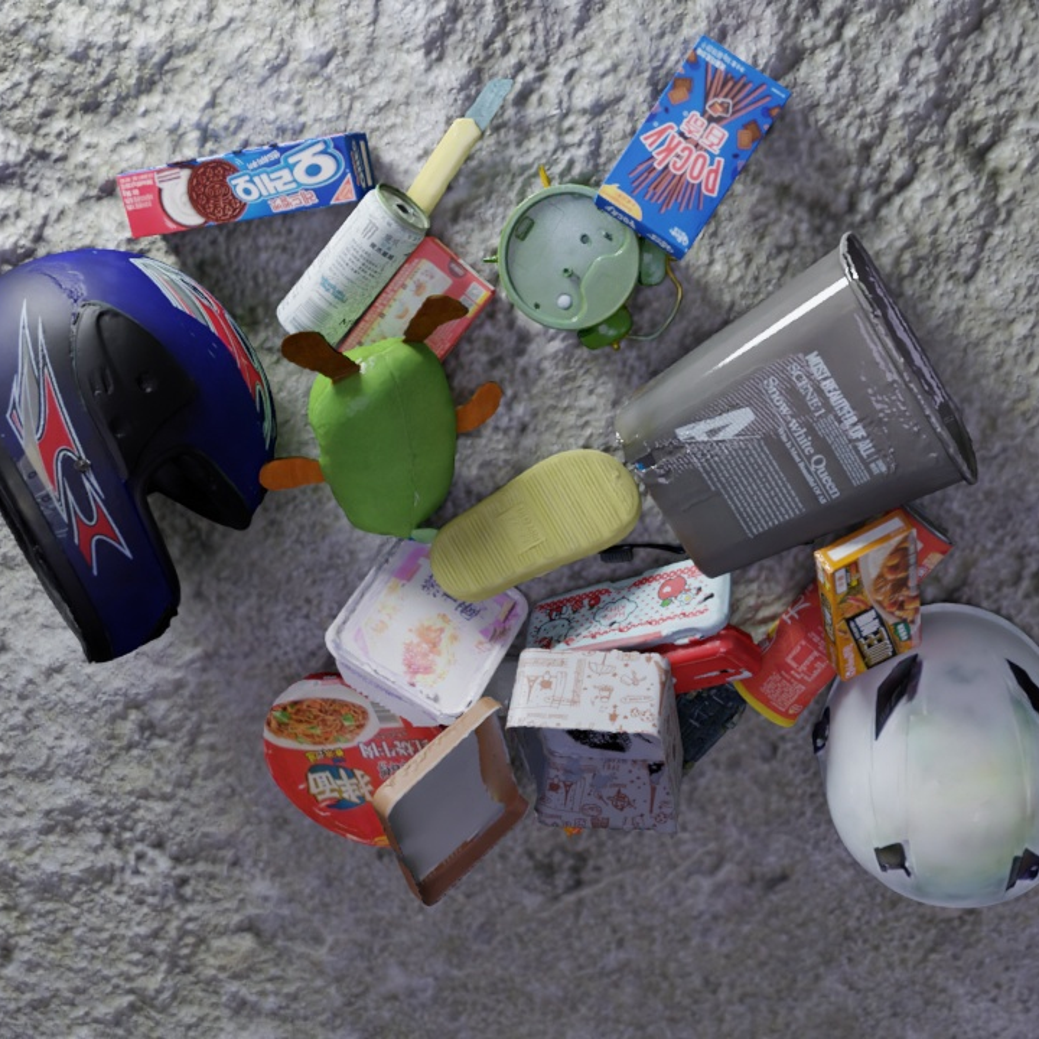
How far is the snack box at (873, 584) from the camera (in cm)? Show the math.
Opposite edges: (862, 527), (882, 663)
Actual size ≈ 10.8 cm
Size in pixels = √((882 − 862)² + (663 − 527)²) = 137 px
Focal length ≈ 1320 px
Depth = focal length × actual size ÷ size in pixels = 1320 × 10.8 ÷ 137 = 104.1 cm
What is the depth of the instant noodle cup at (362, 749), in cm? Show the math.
Opposite edges: (270, 706), (397, 770)
Actual size ≈ 13.1 cm
Size in pixels = √((397 − 270)² + (770 − 706)²) = 142 px
Depth = focal length × actual size ÷ size in pixels = 1320 × 13.1 ÷ 142 = 121.8 cm
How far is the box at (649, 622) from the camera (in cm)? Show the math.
Opposite edges: (526, 646), (730, 588)
Actual size ≈ 18.4 cm
Size in pixels = √((730 − 526)² + (646 − 588)²) = 212 px
Depth = focal length × actual size ÷ size in pixels = 1320 × 18.4 ÷ 212 = 114.6 cm
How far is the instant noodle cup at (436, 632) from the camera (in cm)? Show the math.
Opposite edges: (428, 545), (347, 682)
Actual size ≈ 13.8 cm
Size in pixels = √((428 − 347)² + (682 − 545)²) = 159 px
Depth = focal length × actual size ÷ size in pixels = 1320 × 13.8 ÷ 159 = 114.6 cm
